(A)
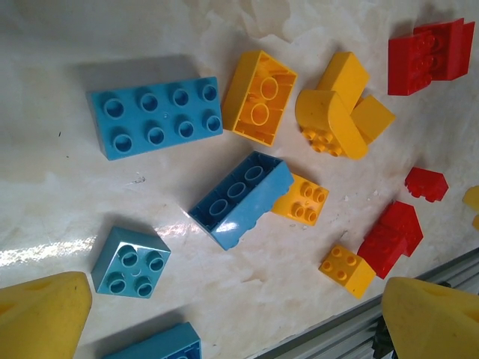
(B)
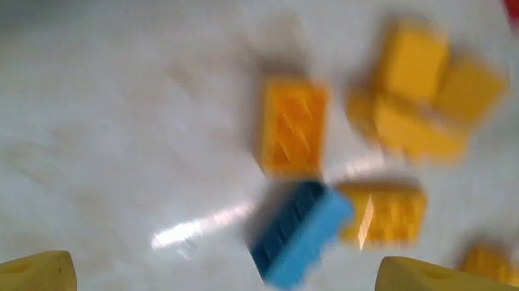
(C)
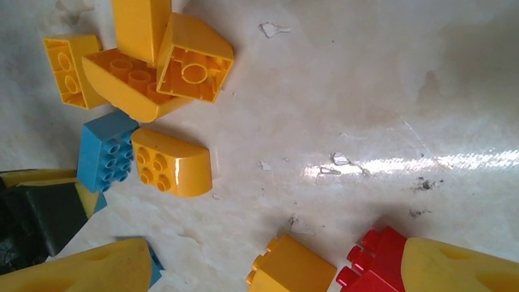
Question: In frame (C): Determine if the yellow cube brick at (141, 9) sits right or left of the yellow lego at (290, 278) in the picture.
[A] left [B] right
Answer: A

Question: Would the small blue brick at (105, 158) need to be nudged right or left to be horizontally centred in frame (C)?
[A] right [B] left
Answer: A

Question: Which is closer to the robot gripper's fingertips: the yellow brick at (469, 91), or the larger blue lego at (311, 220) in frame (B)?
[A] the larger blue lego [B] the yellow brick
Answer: A

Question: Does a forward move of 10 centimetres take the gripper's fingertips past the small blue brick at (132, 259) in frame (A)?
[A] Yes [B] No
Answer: A

